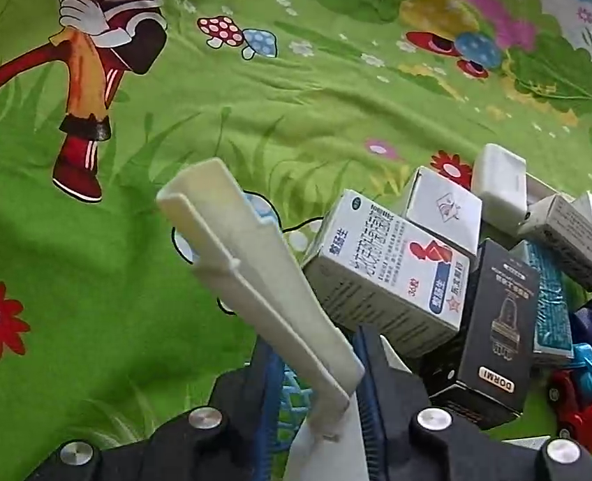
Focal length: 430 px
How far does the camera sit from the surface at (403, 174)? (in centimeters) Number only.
26.6
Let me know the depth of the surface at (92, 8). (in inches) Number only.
8.7
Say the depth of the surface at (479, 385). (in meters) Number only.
0.154
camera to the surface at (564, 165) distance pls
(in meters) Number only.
0.341
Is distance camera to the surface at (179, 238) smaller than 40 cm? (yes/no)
Yes.
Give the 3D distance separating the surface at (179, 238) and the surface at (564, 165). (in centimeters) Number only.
34.7
